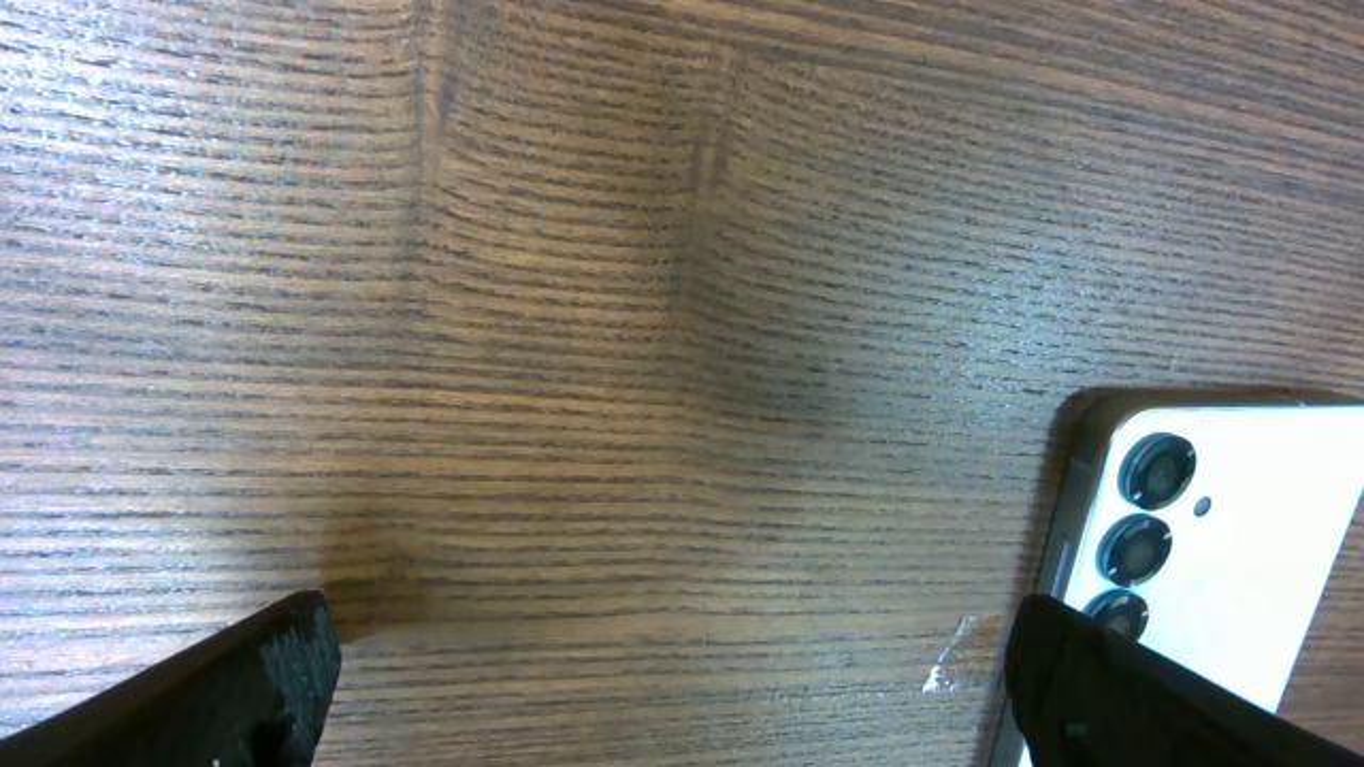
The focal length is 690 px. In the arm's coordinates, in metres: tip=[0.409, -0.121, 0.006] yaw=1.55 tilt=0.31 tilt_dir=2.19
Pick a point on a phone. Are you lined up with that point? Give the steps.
Phone: at (1215, 482)
Where the gripper would land: (650, 568)
Offset right in the image ≈ 0.109 m
Offset up in the image ≈ 0.006 m
Image right, in the arm's axes = (cos(yaw), sin(yaw)) = (cos(1.55), sin(1.55)) = (0.021, 1.000)
Image up, in the arm's axes = (-sin(yaw), cos(yaw)) = (-1.000, 0.021)
Move = offset right × image right + offset up × image up = 0.109 × (0.021, 1.000) + 0.006 × (-1.000, 0.021) = (-0.004, 0.109) m
Target = tip + move = (0.409, -0.121) + (-0.004, 0.109) = (0.405, -0.012) m
Distance to move = √((-0.004)² + 0.109²) = 0.109 m
Lined up (within 0.02 m)? 0.109 ≥ 0.02, so no
